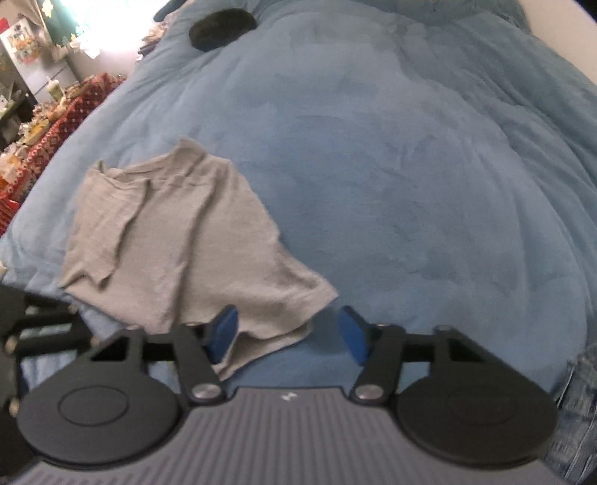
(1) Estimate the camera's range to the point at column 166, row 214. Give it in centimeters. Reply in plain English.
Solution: The distance from the camera to the point at column 166, row 214 is 30.6 centimeters.
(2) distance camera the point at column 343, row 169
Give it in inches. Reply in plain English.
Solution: The depth of the point at column 343, row 169 is 10.1 inches.
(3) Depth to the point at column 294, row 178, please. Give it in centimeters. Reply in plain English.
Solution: The point at column 294, row 178 lies at roughly 26.9 centimeters from the camera.
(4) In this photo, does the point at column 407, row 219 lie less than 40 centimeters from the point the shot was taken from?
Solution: yep
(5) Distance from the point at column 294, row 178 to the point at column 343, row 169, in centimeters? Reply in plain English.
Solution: The real-world distance between the point at column 343, row 169 and the point at column 294, row 178 is approximately 4.9 centimeters.
